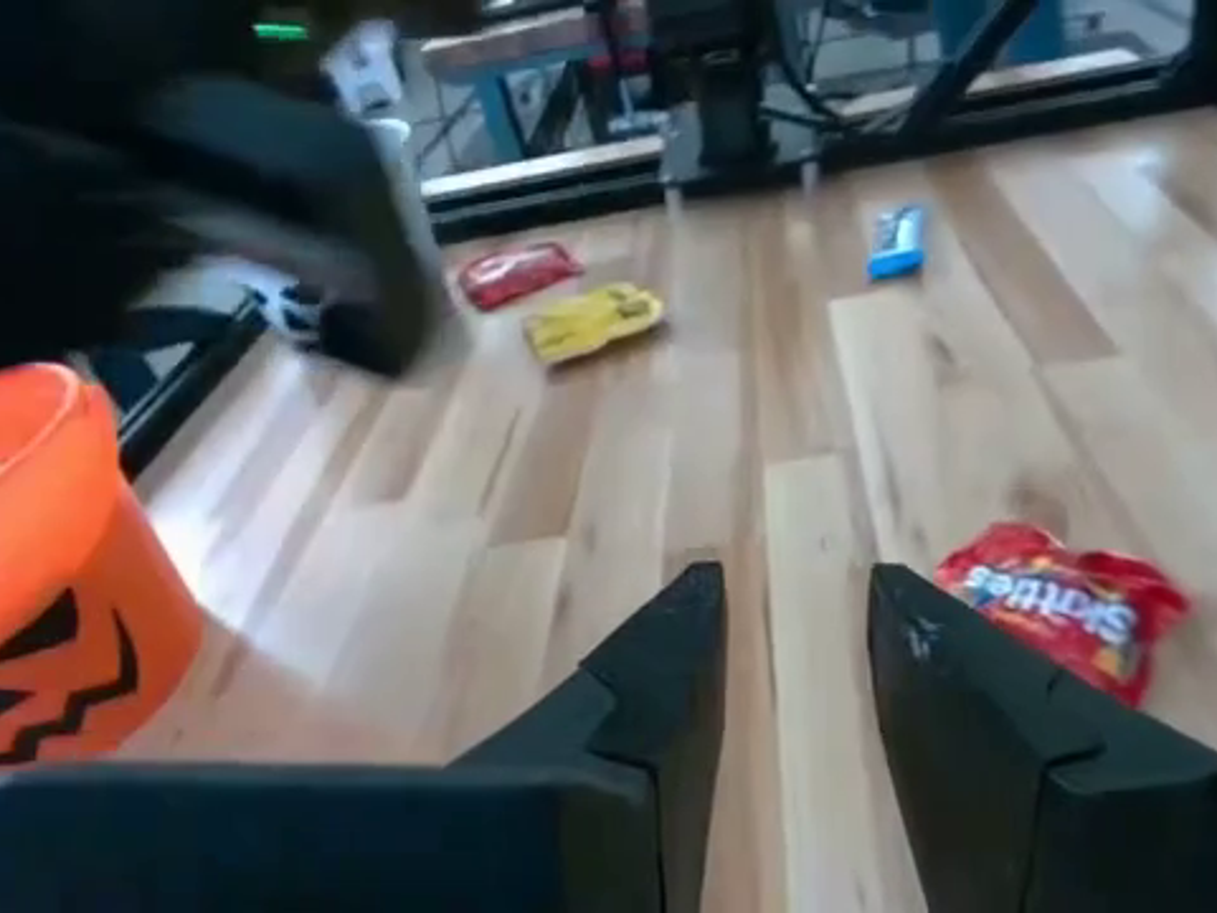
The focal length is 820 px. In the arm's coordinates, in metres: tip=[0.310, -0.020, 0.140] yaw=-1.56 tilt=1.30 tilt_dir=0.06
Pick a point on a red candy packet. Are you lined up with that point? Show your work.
Red candy packet: pixel (1088, 604)
Spot straight below the gripper: below the image
Gap right in the image: about 0.083 m
Gap up in the image: about 0.113 m
Image right, in the arm's axes = (cos(yaw), sin(yaw)) = (cos(-1.56), sin(-1.56)) = (0.011, -1.000)
Image up, in the arm's axes = (-sin(yaw), cos(yaw)) = (1.000, 0.011)
Move = gap right * image right + gap up * image up = 0.083 * (0.011, -1.000) + 0.113 * (1.000, 0.011) = (0.114, -0.082) m
Goal = tip + move = (0.310, -0.020) + (0.114, -0.082) = (0.424, -0.102) m
Length of the move = sqrt(0.114^2 + (-0.082)^2) = 0.140 m
Lined up (within 0.02 m)? 0.140 >= 0.02, so no
